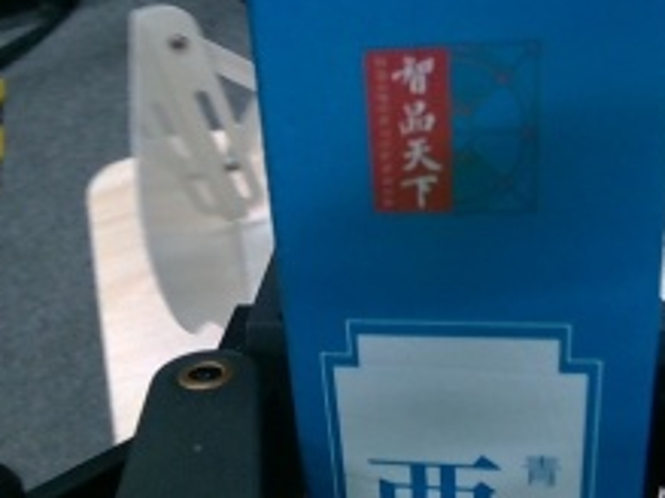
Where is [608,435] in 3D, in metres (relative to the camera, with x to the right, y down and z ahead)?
(0.029, 0.019, 0.067)

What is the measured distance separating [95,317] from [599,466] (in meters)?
1.17

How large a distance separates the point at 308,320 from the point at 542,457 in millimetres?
29

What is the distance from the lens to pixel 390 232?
0.204 ft

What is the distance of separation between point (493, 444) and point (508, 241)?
0.02 metres

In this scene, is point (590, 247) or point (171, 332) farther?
point (171, 332)

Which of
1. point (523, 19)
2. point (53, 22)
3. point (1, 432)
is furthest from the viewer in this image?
point (53, 22)

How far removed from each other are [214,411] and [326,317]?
1.6cm

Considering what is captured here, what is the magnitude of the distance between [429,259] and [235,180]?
356 mm

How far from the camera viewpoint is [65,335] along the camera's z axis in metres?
1.15

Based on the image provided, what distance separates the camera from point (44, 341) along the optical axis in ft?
3.76

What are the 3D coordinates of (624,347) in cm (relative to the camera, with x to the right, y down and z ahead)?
(2.9, 1.0, 6.3)

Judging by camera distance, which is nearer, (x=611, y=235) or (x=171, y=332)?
(x=611, y=235)

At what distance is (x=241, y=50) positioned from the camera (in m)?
1.44

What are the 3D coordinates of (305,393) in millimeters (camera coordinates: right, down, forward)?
(-3, 15, 71)

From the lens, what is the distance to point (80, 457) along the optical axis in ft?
3.39

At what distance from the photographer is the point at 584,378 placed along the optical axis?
65 mm

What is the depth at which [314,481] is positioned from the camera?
0.244ft

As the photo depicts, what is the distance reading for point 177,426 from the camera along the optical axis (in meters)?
0.07

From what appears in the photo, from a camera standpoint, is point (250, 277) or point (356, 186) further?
point (250, 277)

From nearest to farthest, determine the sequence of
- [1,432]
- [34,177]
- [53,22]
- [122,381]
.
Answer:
[122,381]
[1,432]
[34,177]
[53,22]

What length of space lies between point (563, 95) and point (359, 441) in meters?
0.04

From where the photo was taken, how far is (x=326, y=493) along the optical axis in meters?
0.07
